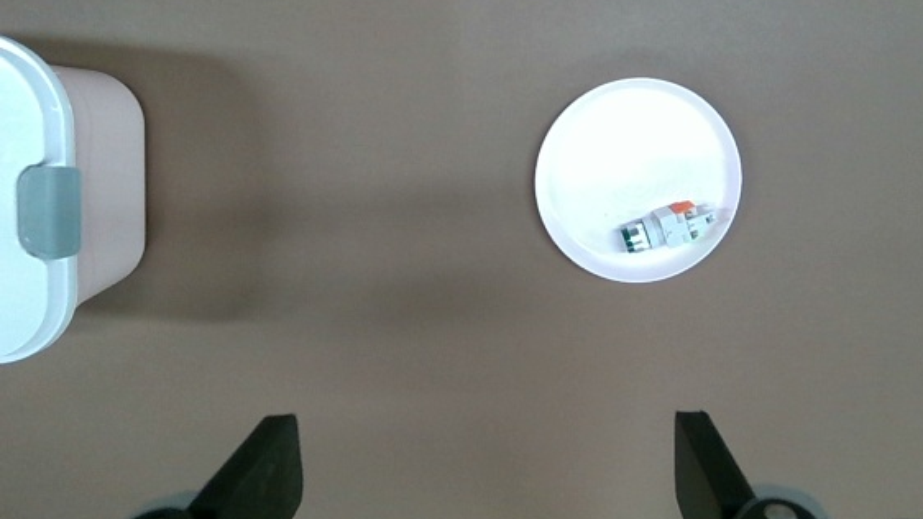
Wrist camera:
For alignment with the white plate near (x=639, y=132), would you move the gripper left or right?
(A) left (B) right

(B)

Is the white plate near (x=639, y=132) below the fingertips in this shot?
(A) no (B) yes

(A)

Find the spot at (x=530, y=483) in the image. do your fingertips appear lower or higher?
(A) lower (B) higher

(B)

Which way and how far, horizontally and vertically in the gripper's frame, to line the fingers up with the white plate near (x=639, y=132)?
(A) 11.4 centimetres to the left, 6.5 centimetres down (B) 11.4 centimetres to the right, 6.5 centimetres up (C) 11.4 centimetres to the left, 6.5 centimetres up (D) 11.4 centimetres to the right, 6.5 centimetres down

(B)

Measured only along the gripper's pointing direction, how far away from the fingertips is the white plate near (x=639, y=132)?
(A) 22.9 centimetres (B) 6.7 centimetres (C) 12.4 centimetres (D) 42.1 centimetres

(D)

